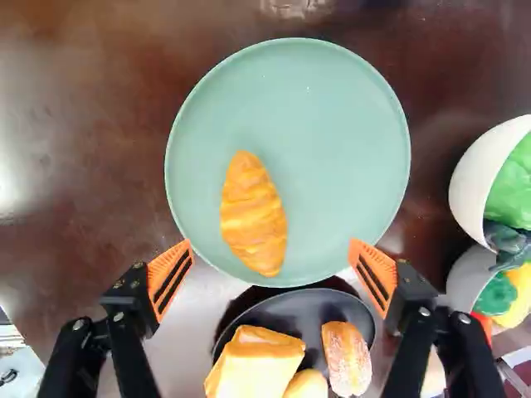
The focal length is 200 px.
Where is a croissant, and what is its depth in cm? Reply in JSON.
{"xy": [252, 217], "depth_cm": 18.5}
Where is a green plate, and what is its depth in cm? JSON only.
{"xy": [340, 158], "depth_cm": 21.6}
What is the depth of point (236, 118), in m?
0.183
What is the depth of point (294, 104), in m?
0.187
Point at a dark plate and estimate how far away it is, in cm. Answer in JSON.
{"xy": [293, 311], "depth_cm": 28.8}
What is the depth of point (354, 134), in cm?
20.6
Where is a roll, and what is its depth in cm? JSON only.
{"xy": [347, 358], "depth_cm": 26.4}
